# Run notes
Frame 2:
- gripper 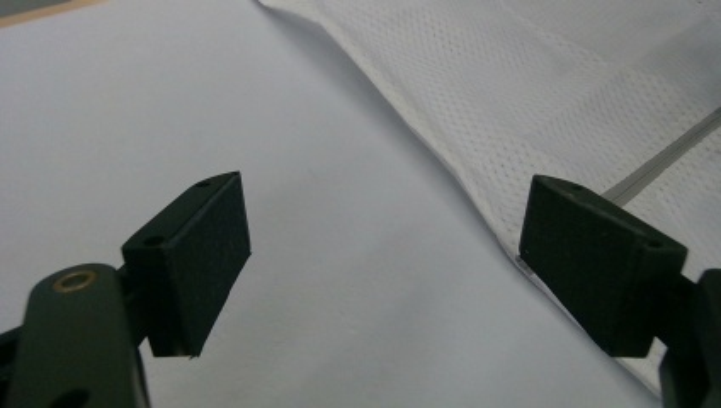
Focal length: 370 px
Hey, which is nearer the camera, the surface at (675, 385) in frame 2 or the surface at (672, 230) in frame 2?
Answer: surface at (675, 385) in frame 2
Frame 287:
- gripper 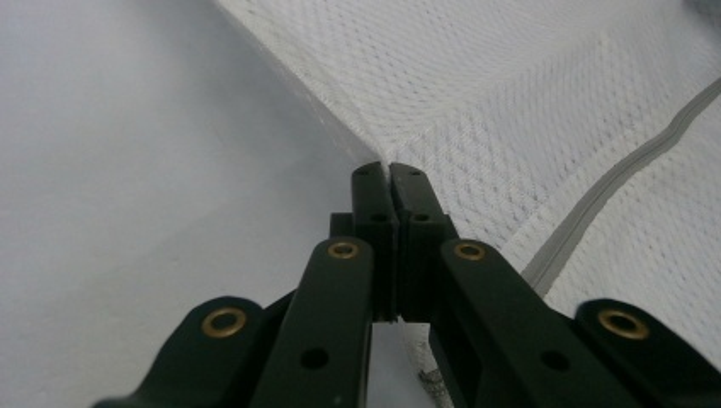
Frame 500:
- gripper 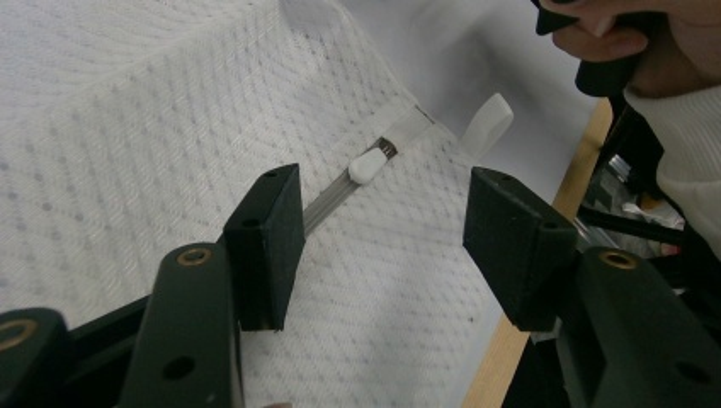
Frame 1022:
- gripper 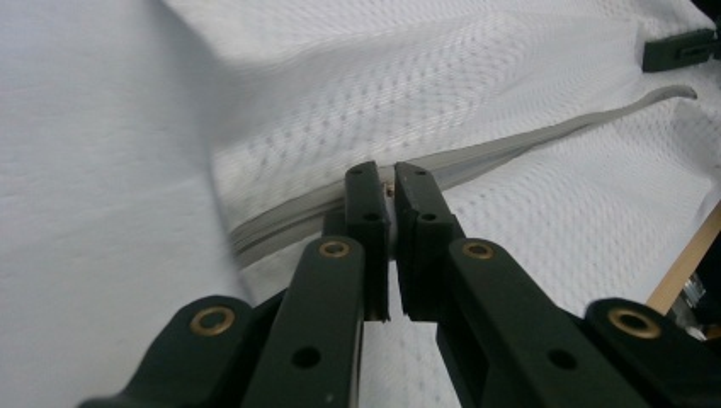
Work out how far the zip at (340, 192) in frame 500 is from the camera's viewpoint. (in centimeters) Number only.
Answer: 15.0
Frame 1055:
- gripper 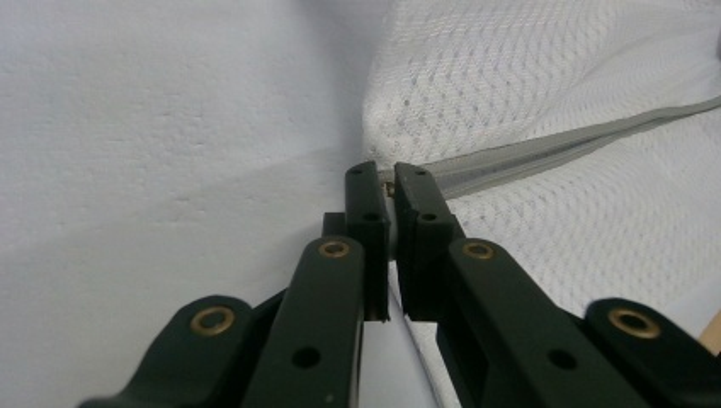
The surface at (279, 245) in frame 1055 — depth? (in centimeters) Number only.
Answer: 11.7
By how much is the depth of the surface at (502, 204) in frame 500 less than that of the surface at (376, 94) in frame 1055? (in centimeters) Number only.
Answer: 3.7
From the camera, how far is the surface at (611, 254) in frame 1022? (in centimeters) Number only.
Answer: 19.9
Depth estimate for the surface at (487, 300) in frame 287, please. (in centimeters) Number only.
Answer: 6.3
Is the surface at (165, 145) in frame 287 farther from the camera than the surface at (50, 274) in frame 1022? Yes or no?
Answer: Yes.
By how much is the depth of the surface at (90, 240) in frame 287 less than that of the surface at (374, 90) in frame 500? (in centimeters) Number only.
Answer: 6.0
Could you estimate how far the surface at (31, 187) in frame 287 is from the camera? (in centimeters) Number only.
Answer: 12.0
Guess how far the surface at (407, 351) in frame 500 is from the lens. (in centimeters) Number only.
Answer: 13.7
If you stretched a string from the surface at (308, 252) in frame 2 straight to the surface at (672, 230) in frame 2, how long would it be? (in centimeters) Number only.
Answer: 20.7
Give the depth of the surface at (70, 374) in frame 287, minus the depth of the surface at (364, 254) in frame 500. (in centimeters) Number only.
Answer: -3.8
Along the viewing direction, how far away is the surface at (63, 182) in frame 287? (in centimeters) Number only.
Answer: 12.3
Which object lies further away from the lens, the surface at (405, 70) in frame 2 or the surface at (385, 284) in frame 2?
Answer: surface at (405, 70) in frame 2
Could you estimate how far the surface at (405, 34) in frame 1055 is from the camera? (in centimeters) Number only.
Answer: 13.8
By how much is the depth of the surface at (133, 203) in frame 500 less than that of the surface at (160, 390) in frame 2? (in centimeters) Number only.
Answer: 4.8
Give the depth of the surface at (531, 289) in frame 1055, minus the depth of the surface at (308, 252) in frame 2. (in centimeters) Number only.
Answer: -13.2
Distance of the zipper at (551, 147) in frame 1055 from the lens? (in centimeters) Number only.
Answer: 17.6
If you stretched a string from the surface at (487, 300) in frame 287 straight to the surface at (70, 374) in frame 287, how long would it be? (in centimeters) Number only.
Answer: 12.0
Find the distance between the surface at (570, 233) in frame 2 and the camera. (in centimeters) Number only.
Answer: 8.8
